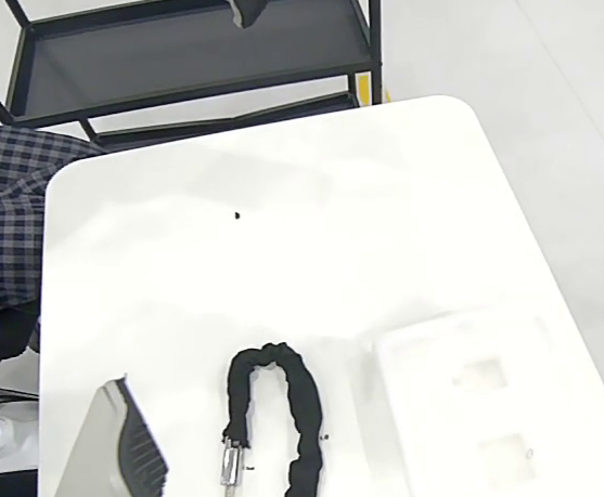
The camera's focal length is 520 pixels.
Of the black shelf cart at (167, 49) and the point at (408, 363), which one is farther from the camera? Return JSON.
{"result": "black shelf cart at (167, 49)"}
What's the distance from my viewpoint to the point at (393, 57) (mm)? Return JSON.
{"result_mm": 1835}
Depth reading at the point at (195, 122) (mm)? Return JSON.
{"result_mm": 1546}
